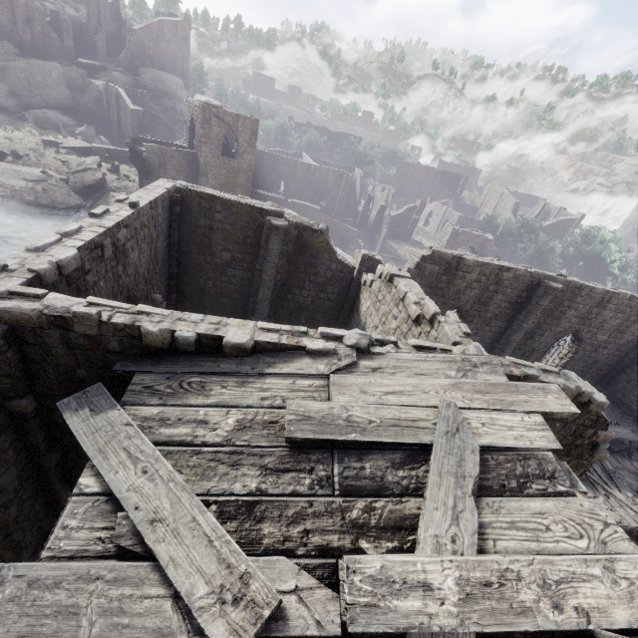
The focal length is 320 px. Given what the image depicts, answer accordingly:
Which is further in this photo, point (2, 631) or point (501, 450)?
point (501, 450)

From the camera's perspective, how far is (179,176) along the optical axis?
3394 cm

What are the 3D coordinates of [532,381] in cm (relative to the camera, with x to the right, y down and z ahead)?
(493, 144, 736)

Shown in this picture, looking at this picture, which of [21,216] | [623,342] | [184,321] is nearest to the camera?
[184,321]

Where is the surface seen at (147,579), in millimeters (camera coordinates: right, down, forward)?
(-1886, 2859, 3498)

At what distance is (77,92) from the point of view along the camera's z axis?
4919cm

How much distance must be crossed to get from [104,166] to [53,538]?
44.0 metres

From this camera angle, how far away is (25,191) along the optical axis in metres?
27.5

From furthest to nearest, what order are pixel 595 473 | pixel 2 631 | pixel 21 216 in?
pixel 21 216 > pixel 595 473 > pixel 2 631

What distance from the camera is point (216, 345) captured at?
237 inches

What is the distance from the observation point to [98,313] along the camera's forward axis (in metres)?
5.40

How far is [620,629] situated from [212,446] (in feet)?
17.4

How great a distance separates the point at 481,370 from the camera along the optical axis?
6312 millimetres

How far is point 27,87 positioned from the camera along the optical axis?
149ft

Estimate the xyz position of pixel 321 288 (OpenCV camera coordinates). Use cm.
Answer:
(13, -156, 1638)

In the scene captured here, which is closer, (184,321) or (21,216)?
(184,321)

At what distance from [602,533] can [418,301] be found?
685cm

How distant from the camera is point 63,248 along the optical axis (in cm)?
710

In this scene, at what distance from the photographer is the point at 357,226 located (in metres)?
53.0

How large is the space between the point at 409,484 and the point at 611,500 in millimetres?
15758

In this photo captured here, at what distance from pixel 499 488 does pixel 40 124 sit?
6296 centimetres

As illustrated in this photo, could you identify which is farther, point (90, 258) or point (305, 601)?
point (90, 258)

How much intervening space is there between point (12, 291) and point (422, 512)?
740cm
